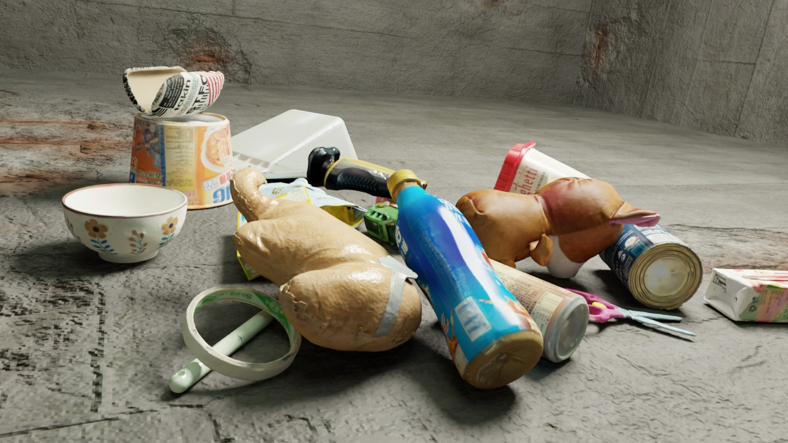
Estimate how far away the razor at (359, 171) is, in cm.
78.2
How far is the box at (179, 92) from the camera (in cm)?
75.1
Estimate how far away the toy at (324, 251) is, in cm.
47.9
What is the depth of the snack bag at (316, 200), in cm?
77.1
